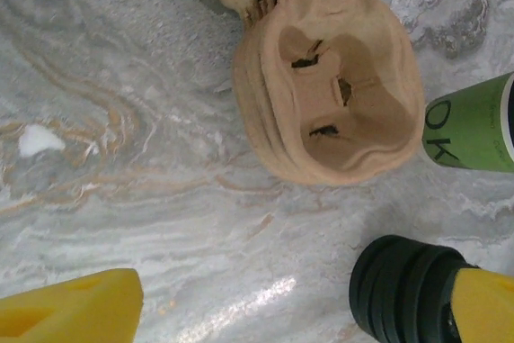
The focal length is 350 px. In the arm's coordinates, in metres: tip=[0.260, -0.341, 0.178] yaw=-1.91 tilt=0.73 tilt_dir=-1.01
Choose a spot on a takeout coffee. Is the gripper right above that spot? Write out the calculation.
Takeout coffee: pixel (476, 124)
Spot straight below the gripper: (180, 231)
Gap right in the picture ≈ 0.199 m
Gap up in the picture ≈ 0.076 m
Picture right, in the arm's axes = (cos(yaw), sin(yaw)) = (cos(-1.91), sin(-1.91)) = (-0.333, -0.943)
Picture up, in the arm's axes = (-sin(yaw), cos(yaw)) = (0.943, -0.333)
Move = gap right × picture right + gap up × picture up = 0.199 × (-0.333, -0.943) + 0.076 × (0.943, -0.333) = (0.005, -0.213) m
New position = tip + move = (0.260, -0.341) + (0.005, -0.213) = (0.265, -0.554) m
Length of the move = √(0.005² + (-0.213)²) = 0.213 m
Lined up (within 0.02 m)? 0.213 ≥ 0.02, so no
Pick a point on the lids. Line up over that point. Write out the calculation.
Lids: pixel (404, 300)
Spot straight below the gripper: (180, 231)
Gap right in the picture ≈ 0.146 m
Gap up in the picture ≈ -0.051 m
Picture right, in the arm's axes = (cos(yaw), sin(yaw)) = (cos(-1.91), sin(-1.91)) = (-0.333, -0.943)
Picture up, in the arm's axes = (-sin(yaw), cos(yaw)) = (0.943, -0.333)
Move = gap right × picture right + gap up × picture up = 0.146 × (-0.333, -0.943) + (-0.051) × (0.943, -0.333) = (-0.097, -0.121) m
New position = tip + move = (0.260, -0.341) + (-0.097, -0.121) = (0.163, -0.462) m
Length of the move = √((-0.097)² + (-0.121)²) = 0.155 m
Lined up before the move (within 0.02 m)? 0.155 ≥ 0.02, so no
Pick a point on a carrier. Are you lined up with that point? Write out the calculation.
Carrier: pixel (328, 93)
Spot straight below the gripper: (180, 231)
Gap right in the picture ≈ 0.086 m
Gap up in the picture ≈ 0.092 m
Picture right, in the arm's axes = (cos(yaw), sin(yaw)) = (cos(-1.91), sin(-1.91)) = (-0.333, -0.943)
Picture up, in the arm's axes = (-sin(yaw), cos(yaw)) = (0.943, -0.333)
Move = gap right × picture right + gap up × picture up = 0.086 × (-0.333, -0.943) + 0.092 × (0.943, -0.333) = (0.058, -0.112) m
New position = tip + move = (0.260, -0.341) + (0.058, -0.112) = (0.318, -0.453) m
Length of the move = √(0.058² + (-0.112)²) = 0.126 m
Lined up (within 0.02 m)? 0.126 ≥ 0.02, so no
